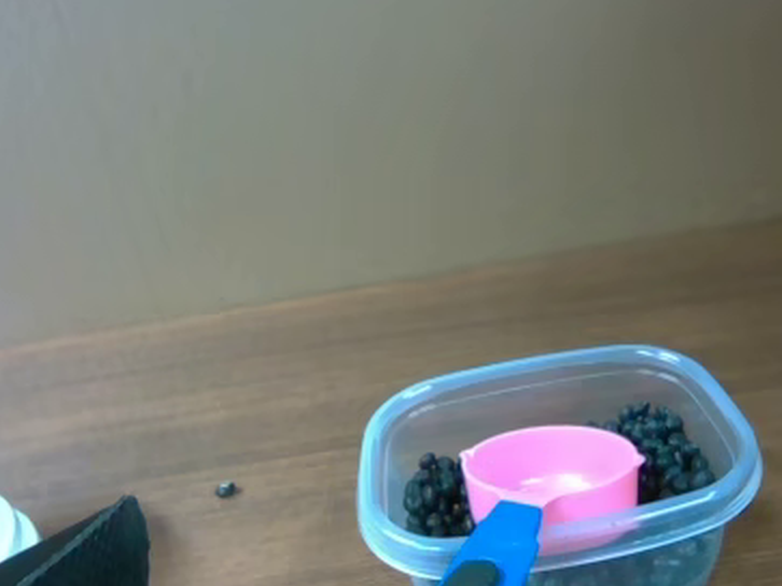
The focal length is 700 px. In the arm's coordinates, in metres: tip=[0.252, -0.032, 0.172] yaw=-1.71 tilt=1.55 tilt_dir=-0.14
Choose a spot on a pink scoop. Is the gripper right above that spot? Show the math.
Pink scoop: at (550, 468)
Spot straight below the gripper: below the picture
Offset right in the picture: about 0.009 m
Offset up in the picture: about 0.178 m
Picture right, in the arm's axes = (cos(yaw), sin(yaw)) = (cos(-1.71), sin(-1.71)) = (-0.139, -0.990)
Picture up, in the arm's axes = (-sin(yaw), cos(yaw)) = (0.990, -0.139)
Move = offset right * picture right + offset up * picture up = 0.009 * (-0.139, -0.990) + 0.178 * (0.990, -0.139) = (0.175, -0.034) m
Target = tip + move = (0.252, -0.032) + (0.175, -0.034) = (0.427, -0.066) m
Length of the move = sqrt(0.175^2 + (-0.034)^2) = 0.178 m
Lined up (within 0.02 m)? 0.178 >= 0.02, so no
